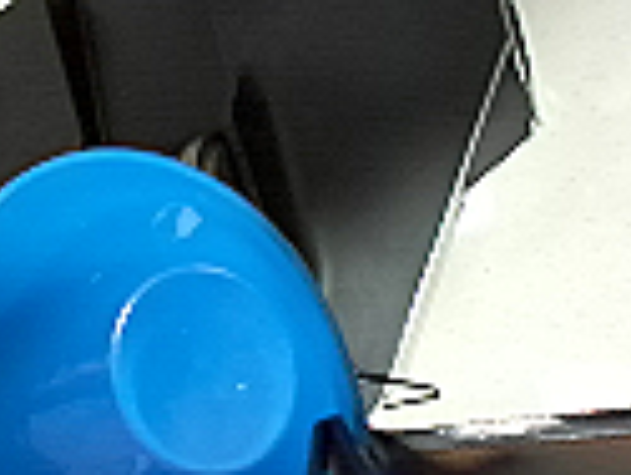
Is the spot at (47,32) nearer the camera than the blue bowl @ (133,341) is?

Nope

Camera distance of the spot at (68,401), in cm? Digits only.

17.5

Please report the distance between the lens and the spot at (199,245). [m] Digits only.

0.167

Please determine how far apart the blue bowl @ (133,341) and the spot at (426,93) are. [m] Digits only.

0.299

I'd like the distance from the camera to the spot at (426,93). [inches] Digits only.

14.8

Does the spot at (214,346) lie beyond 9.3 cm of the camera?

Yep

